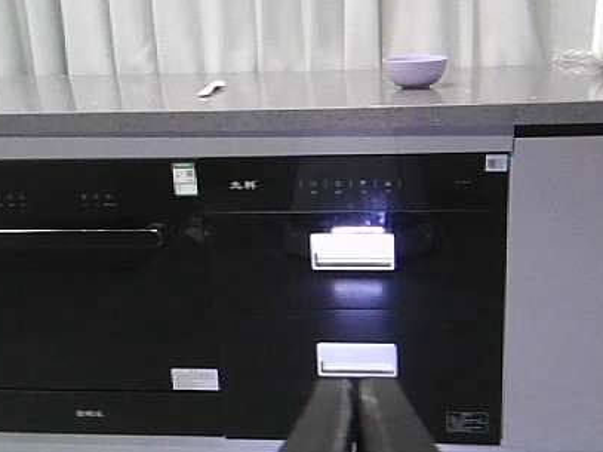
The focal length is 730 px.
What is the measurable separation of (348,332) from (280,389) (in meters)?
0.201

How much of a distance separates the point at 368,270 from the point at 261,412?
407 mm

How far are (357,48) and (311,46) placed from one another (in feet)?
0.386

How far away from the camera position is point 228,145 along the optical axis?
1370mm

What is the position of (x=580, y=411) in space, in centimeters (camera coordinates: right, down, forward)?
(55.6, 37.1, 142.3)

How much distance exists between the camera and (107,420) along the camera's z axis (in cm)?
162.3

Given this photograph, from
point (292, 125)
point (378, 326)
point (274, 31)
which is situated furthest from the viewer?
point (274, 31)

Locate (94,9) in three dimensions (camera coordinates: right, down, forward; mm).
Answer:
(-537, -563, 1986)

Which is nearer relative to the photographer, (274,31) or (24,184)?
(24,184)

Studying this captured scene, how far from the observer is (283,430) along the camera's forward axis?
1.560 metres

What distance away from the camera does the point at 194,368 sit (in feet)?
5.061

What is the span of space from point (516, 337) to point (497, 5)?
86.8 cm

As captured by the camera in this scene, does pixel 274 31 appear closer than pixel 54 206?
No

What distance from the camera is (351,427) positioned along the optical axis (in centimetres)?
9.7

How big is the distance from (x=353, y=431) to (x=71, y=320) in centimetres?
153.8

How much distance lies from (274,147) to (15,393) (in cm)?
81.1

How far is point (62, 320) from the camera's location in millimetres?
1552

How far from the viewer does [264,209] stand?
1.399 m

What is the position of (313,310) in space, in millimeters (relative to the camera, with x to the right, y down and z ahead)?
(23, 169, 1453)

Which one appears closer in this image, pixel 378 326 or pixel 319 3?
pixel 378 326

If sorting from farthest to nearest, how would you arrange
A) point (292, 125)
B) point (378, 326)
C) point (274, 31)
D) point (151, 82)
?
point (274, 31) > point (151, 82) > point (378, 326) > point (292, 125)

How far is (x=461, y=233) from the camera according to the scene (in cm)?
134.6

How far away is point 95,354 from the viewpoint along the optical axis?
5.146 ft
